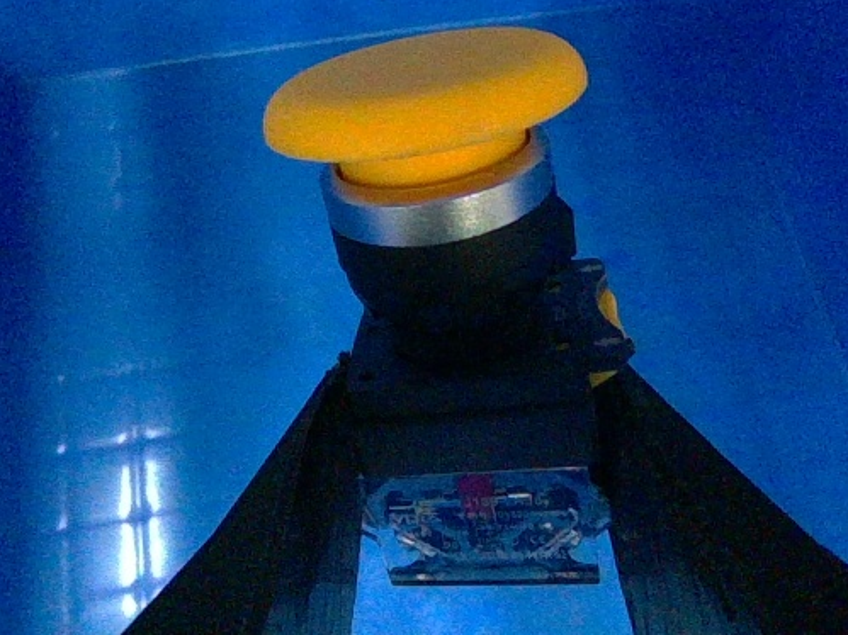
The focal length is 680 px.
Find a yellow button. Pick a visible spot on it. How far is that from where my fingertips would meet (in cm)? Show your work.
Where the fingertips would meet: pixel (475, 387), depth ≈ 10.0 cm
Yellow button: pixel (418, 109), depth ≈ 7.2 cm
Ahead = object depth - fingertip depth = 7.2 - 10.0 = -2.8 cm
Right of the fingertips ≈ -0.8 cm
Down from the fingertips ≈ -3.6 cm
Straight-line distance = √(ahead² + right² + down²) = √((-2.8)² + (-0.8)² + (-3.6)²) = 4.6 cm
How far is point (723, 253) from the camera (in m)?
0.254
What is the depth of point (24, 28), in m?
0.249
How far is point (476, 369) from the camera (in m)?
0.086
